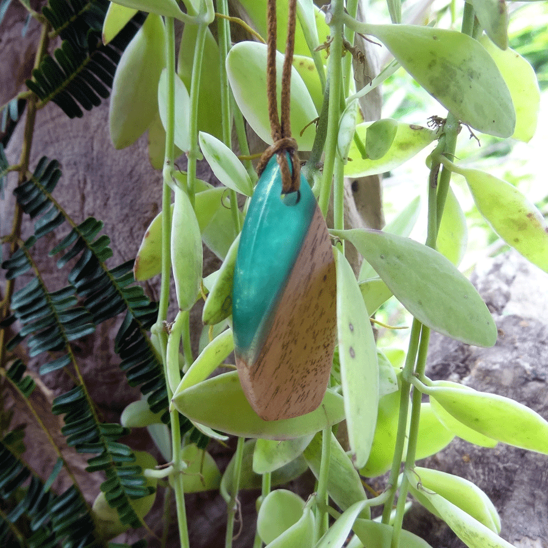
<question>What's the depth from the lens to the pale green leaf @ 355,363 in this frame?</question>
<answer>4.9 inches</answer>
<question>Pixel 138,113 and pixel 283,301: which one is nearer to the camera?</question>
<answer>Pixel 283,301</answer>
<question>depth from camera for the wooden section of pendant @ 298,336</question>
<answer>5.3 inches</answer>
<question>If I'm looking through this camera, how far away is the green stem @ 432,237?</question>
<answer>6.1 inches</answer>
